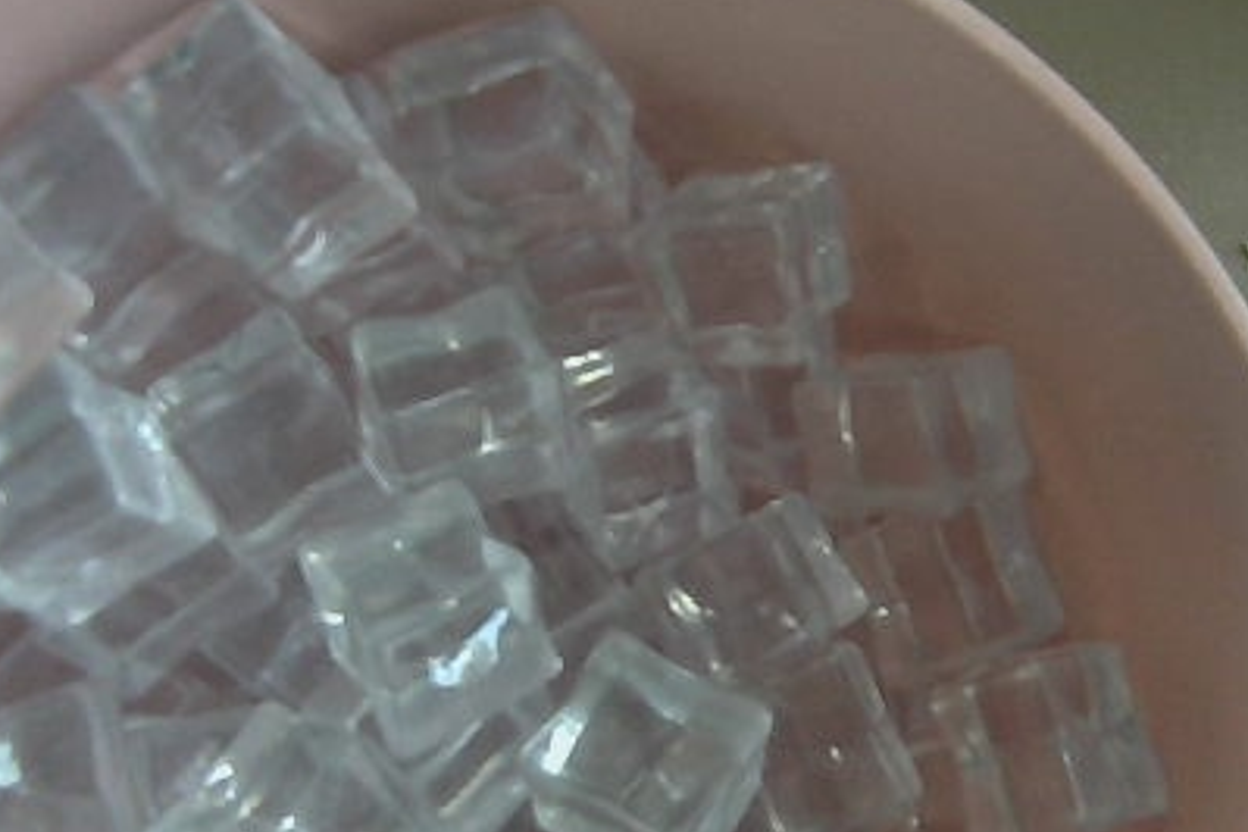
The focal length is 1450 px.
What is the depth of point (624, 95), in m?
0.185
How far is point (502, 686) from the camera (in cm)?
17.4
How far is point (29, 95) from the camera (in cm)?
15.2
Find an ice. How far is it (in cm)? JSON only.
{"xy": [645, 764], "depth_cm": 18.1}
